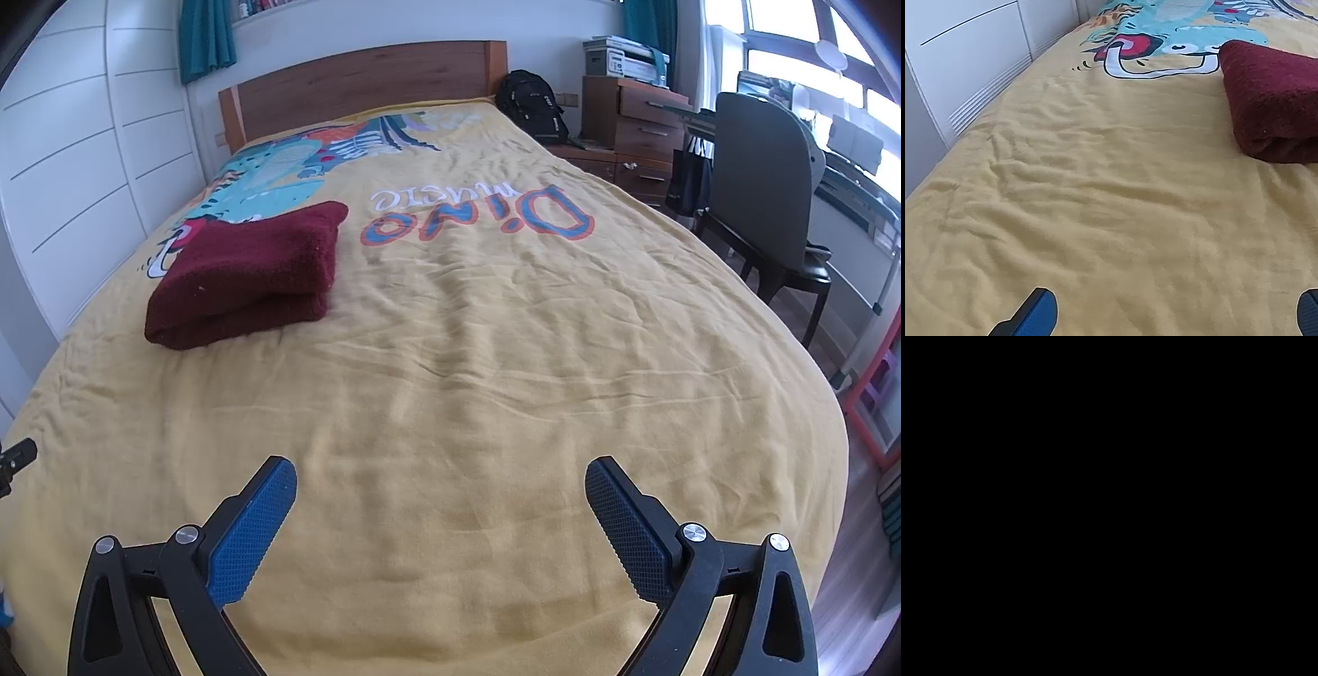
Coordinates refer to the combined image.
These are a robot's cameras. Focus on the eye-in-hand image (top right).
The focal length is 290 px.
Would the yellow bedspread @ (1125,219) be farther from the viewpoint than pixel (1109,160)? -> No
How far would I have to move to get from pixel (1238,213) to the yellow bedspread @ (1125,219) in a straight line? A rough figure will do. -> 12 cm
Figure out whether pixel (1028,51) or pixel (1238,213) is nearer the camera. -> Pixel (1238,213)
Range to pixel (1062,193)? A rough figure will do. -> 36 cm
